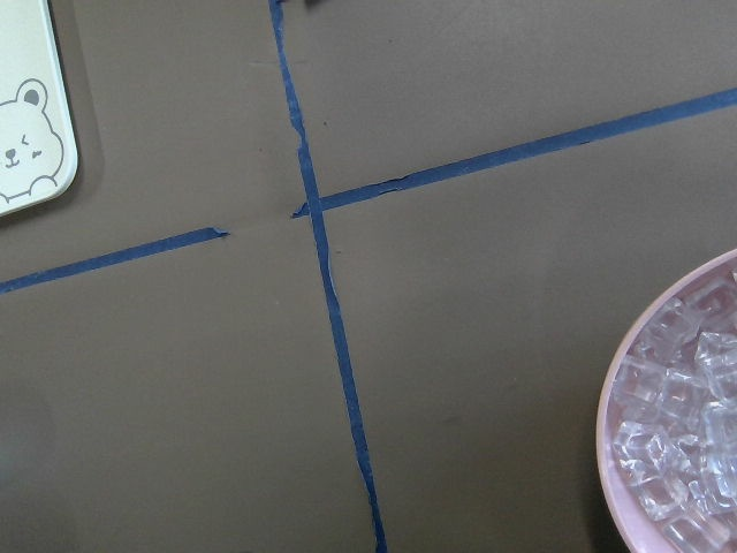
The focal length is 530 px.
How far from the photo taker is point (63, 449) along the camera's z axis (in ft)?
1.518

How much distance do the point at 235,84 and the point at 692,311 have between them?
13.78 inches

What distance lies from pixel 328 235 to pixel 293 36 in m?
0.153

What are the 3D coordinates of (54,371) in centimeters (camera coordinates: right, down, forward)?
(-27.5, 8.5, 46.4)

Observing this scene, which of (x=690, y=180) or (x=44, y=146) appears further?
(x=44, y=146)

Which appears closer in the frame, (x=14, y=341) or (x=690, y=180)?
(x=690, y=180)

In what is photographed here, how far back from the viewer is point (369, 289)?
38.8cm

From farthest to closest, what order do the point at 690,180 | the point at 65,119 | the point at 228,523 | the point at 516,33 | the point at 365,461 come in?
1. the point at 65,119
2. the point at 228,523
3. the point at 365,461
4. the point at 516,33
5. the point at 690,180

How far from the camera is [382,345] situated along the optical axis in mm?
387

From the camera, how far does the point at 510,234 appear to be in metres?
0.362

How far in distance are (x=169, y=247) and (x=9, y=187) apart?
0.561ft

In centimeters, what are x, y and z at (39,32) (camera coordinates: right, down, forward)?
(-28.6, -21.0, 45.9)

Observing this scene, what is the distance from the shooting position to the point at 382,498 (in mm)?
388

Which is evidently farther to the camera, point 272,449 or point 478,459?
point 272,449

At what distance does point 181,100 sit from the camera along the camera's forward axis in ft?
1.397

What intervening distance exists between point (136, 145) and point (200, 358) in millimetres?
183

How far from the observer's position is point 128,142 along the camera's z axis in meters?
0.440

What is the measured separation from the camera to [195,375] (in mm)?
427

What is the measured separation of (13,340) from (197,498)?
22.2cm

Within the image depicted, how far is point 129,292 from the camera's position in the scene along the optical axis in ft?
1.450

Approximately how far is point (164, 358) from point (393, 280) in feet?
0.664

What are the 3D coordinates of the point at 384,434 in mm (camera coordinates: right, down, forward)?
(10, 117, 387)

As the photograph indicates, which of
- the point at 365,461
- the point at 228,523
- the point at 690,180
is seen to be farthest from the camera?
the point at 228,523
